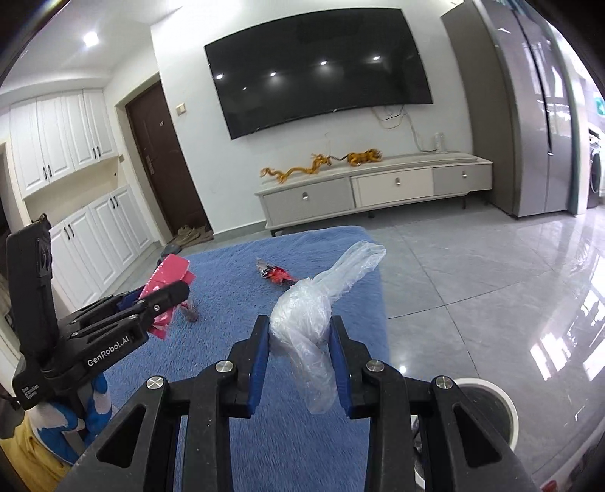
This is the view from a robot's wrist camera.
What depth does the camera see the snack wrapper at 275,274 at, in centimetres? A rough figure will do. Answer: about 44 centimetres
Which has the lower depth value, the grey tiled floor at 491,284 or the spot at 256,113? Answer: the grey tiled floor at 491,284
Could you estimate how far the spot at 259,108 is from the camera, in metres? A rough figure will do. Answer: about 1.38 metres
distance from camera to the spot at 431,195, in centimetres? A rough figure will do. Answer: about 142 centimetres
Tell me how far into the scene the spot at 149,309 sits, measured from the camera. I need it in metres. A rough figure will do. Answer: about 0.14 metres
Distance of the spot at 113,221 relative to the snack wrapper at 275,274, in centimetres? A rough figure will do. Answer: about 248 centimetres
